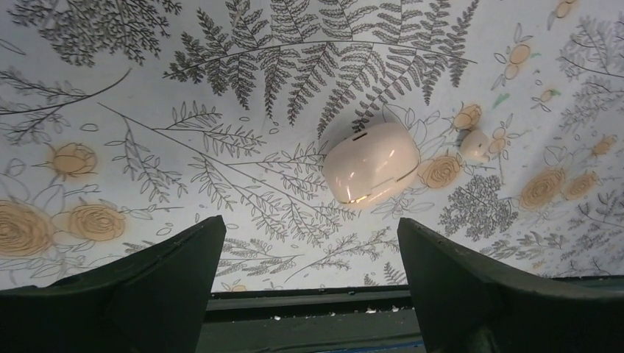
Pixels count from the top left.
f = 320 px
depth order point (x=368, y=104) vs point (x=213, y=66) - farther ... point (x=368, y=104)
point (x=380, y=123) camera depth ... 17.8 cm
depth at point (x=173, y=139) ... 15.9 cm
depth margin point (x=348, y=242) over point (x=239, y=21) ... 9.4 cm
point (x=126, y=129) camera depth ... 15.1 cm
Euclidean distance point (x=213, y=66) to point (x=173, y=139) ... 4.3 cm
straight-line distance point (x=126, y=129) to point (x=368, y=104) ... 12.4 cm
